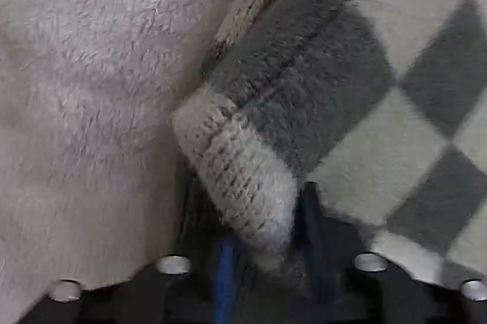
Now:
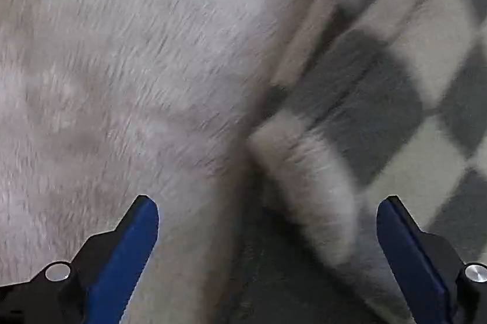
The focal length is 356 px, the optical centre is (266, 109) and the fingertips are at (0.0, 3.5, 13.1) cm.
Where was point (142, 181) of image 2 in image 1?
[67, 155]
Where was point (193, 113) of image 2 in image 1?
[121, 77]
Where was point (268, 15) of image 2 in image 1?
out of view
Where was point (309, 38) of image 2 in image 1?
out of view
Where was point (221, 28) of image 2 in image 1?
out of view
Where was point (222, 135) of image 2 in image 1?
[154, 102]
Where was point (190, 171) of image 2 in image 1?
[118, 144]
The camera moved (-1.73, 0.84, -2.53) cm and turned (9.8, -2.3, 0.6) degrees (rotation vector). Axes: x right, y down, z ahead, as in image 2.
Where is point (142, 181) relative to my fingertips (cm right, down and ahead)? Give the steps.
Match in image 1: (67, 155)
Lens distortion: too large to triangulate
Depth ≈ 14.2 cm
Right of the camera ≈ -5.2 cm
Down from the camera ≈ 3.0 cm
Offset = (right, down, depth) − fingertips = (-5.2, 3.0, 14.2) − (0.0, 3.5, 13.1) = (-5.2, -0.5, 1.1) cm
Would the fingertips close on that exact spot? no
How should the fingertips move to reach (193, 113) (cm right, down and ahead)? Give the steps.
Match in image 1: (121, 77)
Lens distortion: too large to triangulate
Depth ≈ 15.1 cm
Right of the camera = (x − centre x) × depth / focal length = (193 − 266) × 15.1 / 356 = -3.1 cm
Down from the camera = (y − centre y) × depth / focal length = (113 − 109) × 15.1 / 356 = 0.2 cm
Offset = (right, down, depth) − fingertips = (-3.1, 0.2, 15.1) − (0.0, 3.5, 13.1) = (-3.1, -3.3, 2.0) cm
Would the fingertips close on that exact spot? no
